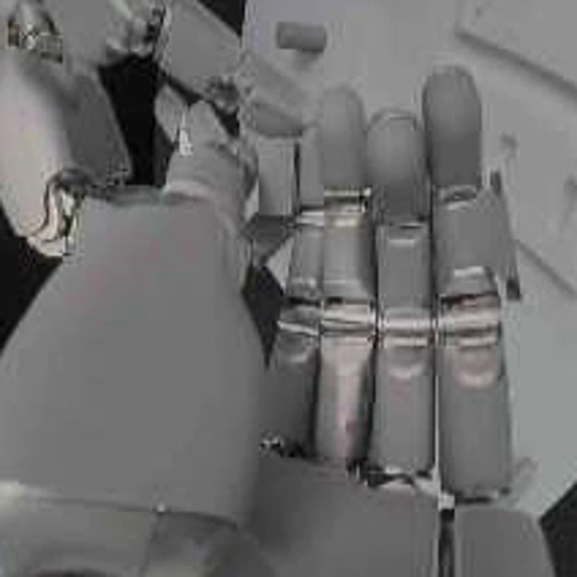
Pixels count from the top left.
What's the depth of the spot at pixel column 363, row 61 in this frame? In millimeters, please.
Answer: The spot at pixel column 363, row 61 sits about 226 mm away.
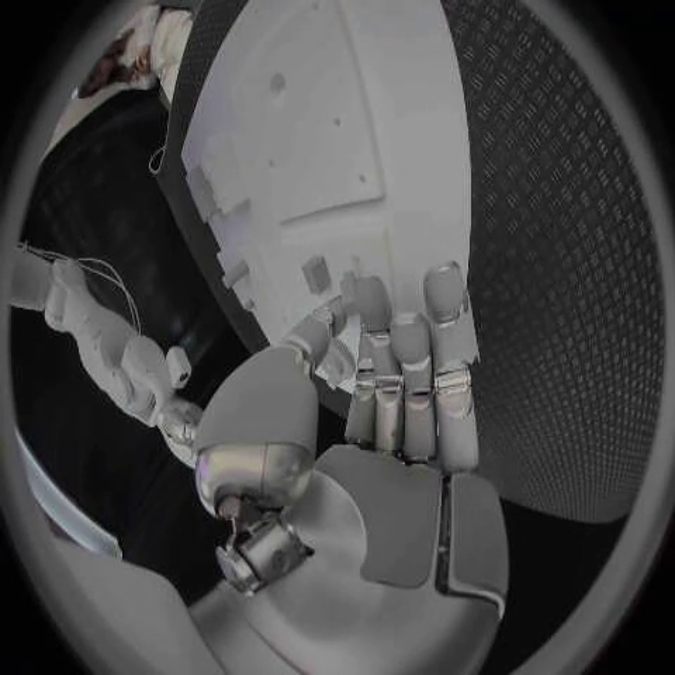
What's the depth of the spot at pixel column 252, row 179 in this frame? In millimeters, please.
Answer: The spot at pixel column 252, row 179 sits about 152 mm away.
